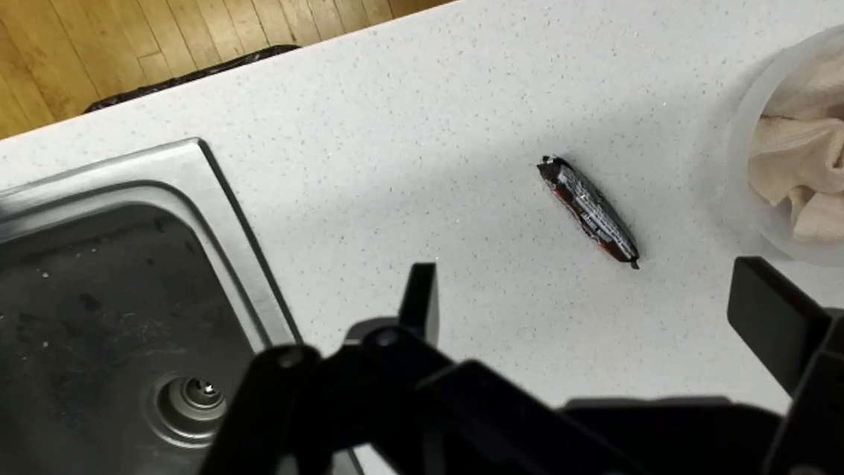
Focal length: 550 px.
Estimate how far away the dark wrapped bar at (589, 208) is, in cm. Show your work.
Physical size ~ 13.5 cm
Edges: (548, 156), (637, 268)
Apparent size = sqrt((637 - 548)**2 + (268 - 156)**2) = 143 px
Depth = focal length * physical size / apparent size = 550 * 13.5 / 143 = 51.9 cm
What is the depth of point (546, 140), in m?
0.490
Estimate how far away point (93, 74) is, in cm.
138.2
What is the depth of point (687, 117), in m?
0.493
